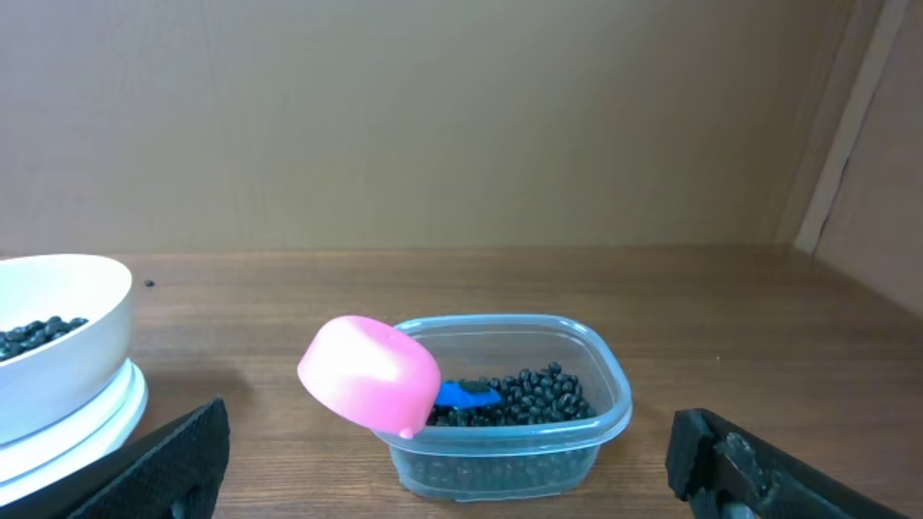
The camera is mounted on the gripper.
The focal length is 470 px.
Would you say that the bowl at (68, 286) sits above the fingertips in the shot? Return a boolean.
True

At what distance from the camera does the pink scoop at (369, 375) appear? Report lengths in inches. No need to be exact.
9

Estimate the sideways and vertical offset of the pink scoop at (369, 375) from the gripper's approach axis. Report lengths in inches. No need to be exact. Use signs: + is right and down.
-2, 3

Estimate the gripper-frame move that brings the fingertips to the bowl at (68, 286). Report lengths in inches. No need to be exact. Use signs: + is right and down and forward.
-12, 4, 10

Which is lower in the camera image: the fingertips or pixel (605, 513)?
Pixel (605, 513)

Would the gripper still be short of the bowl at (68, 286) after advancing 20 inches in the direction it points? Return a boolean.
False

